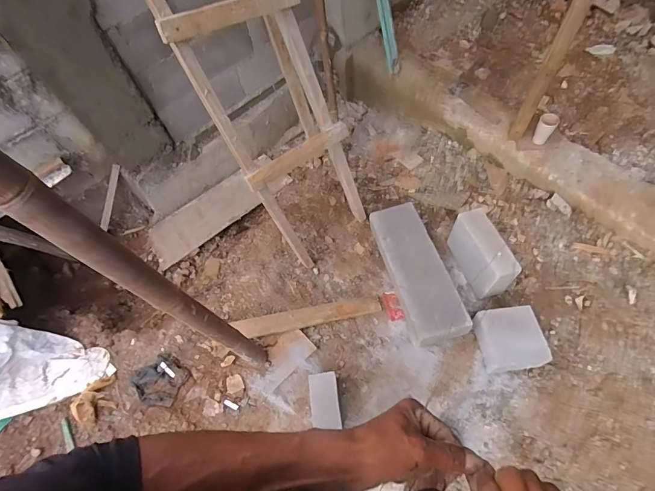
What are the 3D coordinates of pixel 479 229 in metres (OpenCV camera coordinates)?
(0.606, -0.064, 1.492)

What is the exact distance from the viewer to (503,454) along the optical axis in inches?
48.73

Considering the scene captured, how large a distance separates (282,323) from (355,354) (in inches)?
12.25

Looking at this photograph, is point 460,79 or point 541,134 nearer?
point 541,134

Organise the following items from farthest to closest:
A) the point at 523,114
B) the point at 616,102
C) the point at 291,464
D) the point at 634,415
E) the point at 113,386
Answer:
the point at 616,102 > the point at 523,114 > the point at 113,386 > the point at 634,415 > the point at 291,464

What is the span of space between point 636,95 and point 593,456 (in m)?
1.847

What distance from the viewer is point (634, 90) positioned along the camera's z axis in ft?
6.609

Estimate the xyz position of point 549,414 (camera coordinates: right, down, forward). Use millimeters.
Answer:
(780, 593, 1310)

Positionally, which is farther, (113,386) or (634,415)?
(113,386)

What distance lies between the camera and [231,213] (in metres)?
2.060

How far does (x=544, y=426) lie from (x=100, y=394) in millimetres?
1630

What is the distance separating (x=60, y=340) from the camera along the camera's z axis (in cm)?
154.1

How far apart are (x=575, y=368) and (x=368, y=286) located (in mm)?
815

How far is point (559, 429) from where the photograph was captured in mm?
1278

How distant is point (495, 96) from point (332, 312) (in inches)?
58.97

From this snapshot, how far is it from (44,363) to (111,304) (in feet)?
1.269

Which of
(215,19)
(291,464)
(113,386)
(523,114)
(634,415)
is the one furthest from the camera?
(523,114)

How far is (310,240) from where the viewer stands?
70.10 inches

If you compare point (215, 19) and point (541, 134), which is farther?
point (541, 134)

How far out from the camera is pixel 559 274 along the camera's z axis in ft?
5.206

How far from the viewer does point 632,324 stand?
142.7 cm

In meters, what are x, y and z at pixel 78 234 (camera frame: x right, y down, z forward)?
(-0.395, -0.018, 0.591)

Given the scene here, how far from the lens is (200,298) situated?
1643 mm
